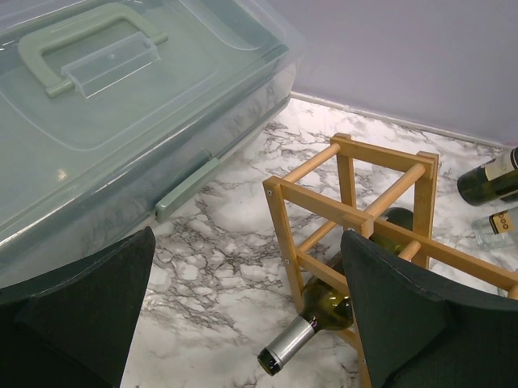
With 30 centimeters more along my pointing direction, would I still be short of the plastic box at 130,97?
No
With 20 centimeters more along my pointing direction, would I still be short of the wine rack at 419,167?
No
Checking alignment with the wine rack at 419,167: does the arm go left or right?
I'm going with right.
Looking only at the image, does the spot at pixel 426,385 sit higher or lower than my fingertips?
The spot at pixel 426,385 is lower in the image.
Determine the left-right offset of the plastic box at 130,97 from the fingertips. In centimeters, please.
Probably 10.5 centimeters left.
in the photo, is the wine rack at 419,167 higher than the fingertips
Yes.
